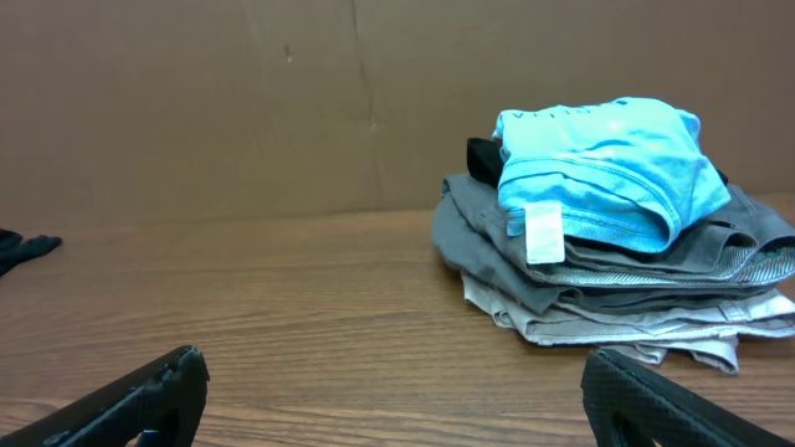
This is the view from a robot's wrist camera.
- Is the gray garment seen at (x=747, y=268) within a radius of 23 centimetres around the gripper fingertips? Reply YES or NO.
- NO.
